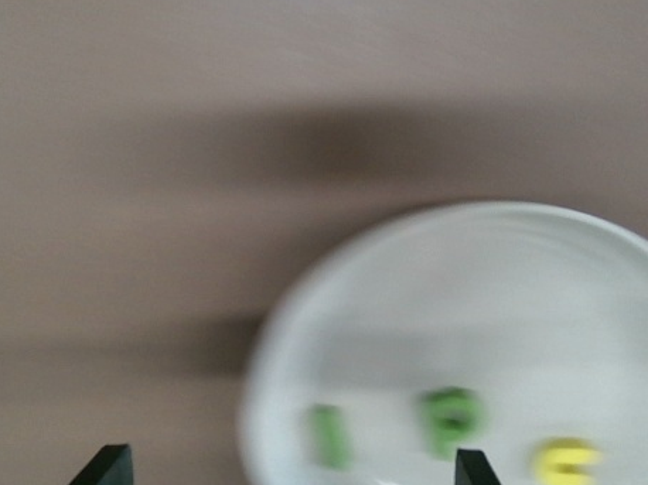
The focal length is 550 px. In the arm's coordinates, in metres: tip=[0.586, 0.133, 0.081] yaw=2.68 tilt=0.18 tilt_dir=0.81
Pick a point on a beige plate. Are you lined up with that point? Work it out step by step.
Beige plate: pixel (614, 287)
Going straight down, the gripper lands at: (317, 349)
Offset right in the image ≈ 0.122 m
Offset up in the image ≈ 0.028 m
Image right, in the arm's axes = (cos(yaw), sin(yaw)) = (cos(2.68), sin(2.68)) = (-0.895, 0.445)
Image up, in the arm's axes = (-sin(yaw), cos(yaw)) = (-0.445, -0.895)
Move = offset right × image right + offset up × image up = 0.122 × (-0.895, 0.445) + 0.028 × (-0.445, -0.895) = (-0.122, 0.029) m
Goal = tip + move = (0.586, 0.133) + (-0.122, 0.029) = (0.464, 0.162) m
Distance to move = √((-0.122)² + 0.029²) = 0.125 m
Lined up (within 0.02 m)? 0.125 ≥ 0.02, so no
